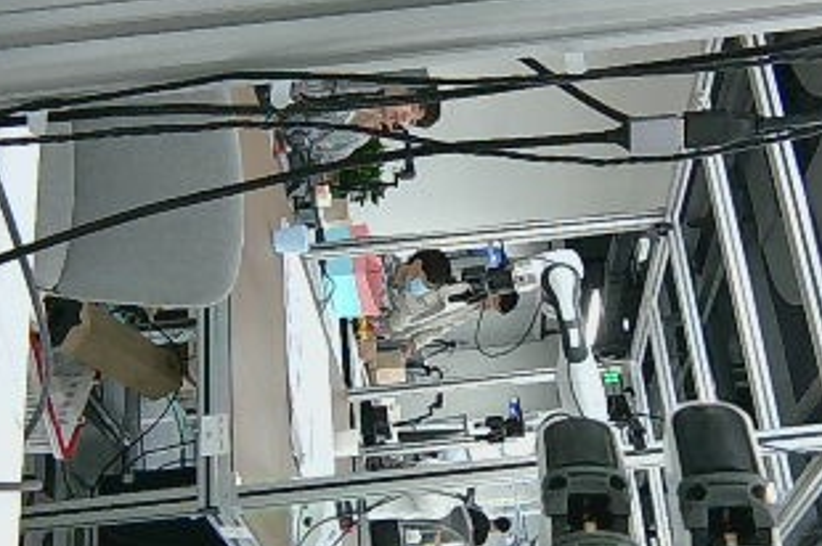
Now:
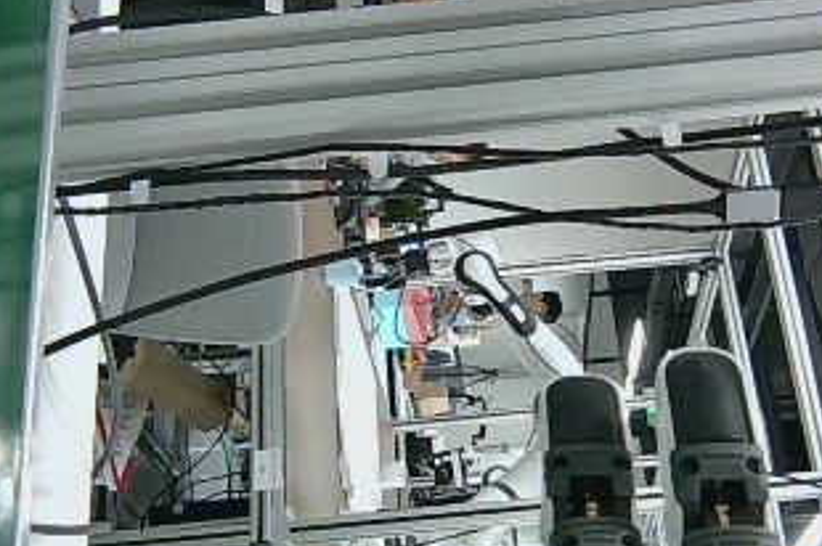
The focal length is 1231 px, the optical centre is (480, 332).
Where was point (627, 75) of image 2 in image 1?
[530, 1]
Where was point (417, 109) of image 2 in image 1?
[313, 37]
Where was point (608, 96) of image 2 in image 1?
[510, 23]
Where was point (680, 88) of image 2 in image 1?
[586, 15]
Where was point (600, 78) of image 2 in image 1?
[500, 4]
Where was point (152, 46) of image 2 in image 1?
out of view
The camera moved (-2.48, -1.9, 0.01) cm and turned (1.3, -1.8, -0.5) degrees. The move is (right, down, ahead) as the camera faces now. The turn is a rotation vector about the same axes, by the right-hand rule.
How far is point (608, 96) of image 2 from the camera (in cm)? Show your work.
Match in image 1: (510, 23)
Lens distortion: small
Without the rotation = (510, 23) rotated by (-1.3, 1.8, 0.5) degrees = (551, 53)
Shift in x = 551 − 608 = -57 px
Pixels from centre = 551 − 480 = 71 px
Depth = (focal length × move right − pixels from centre × move ahead) / shift = (1231 × (-2.48) − 71 × 0.01) / (-57) = (-3052.88 − 0.71) / (-57) = -3053.59 / (-57) = 53.6 cm
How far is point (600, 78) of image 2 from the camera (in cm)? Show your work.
Match in image 1: (500, 4)
Lens distortion: small
Without the rotation = (500, 4) rotated by (-1.3, 1.8, 0.5) degrees = (541, 34)
Shift in x = 541 − 600 = -59 px
Pixels from centre = 541 − 480 = 61 px
Depth = (focal length × move right − pixels from centre × move ahead) / shift = (1231 × (-2.48) − 61 × 0.01) / (-59) = (-3052.88 − 0.61) / (-59) = -3053.49 / (-59) = 51.8 cm
